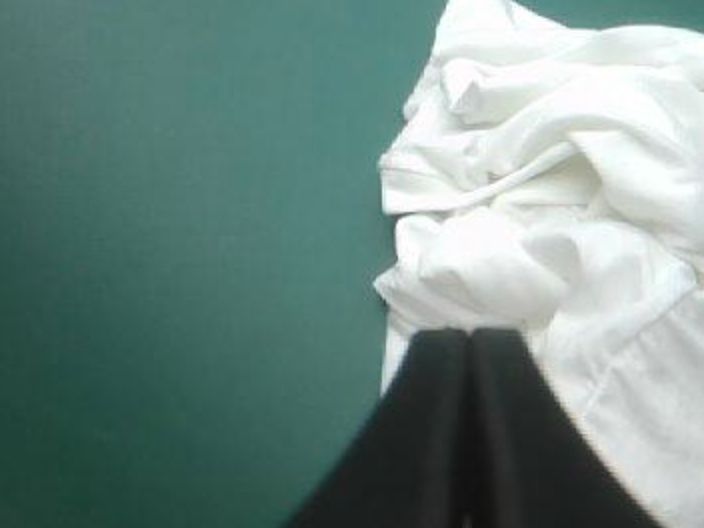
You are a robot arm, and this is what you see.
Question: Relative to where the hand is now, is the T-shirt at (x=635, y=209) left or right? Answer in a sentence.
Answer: With the gripper as reference, the T-shirt at (x=635, y=209) sits to the right.

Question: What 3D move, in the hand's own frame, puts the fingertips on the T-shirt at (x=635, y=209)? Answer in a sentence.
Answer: The fingertips will meet the T-shirt at (x=635, y=209) after a gripper-frame move of 7.1 cm to the right, 10.1 cm down and 27.2 cm forward.

